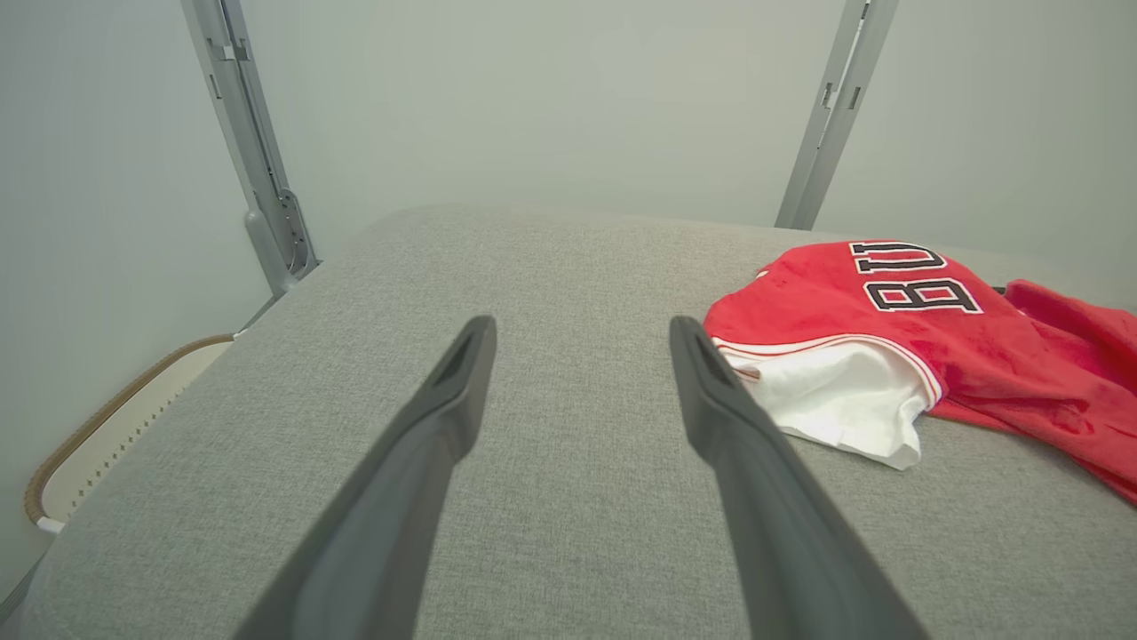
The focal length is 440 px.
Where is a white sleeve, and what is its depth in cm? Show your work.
Location: (838, 389)
Endpoints: (804, 438), (836, 340)
Apparent size = √((836 - 804)² + (438 - 340)²) = 103 px
Real size ≈ 6.1 cm
Distance = focal length × real size / apparent size = 440 × 6.1 / 103 = 26.1 cm
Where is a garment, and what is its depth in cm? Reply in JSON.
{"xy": [866, 336], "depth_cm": 26.6}
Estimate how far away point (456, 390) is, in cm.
8.0
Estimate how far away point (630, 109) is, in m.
0.74
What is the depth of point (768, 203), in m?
0.80
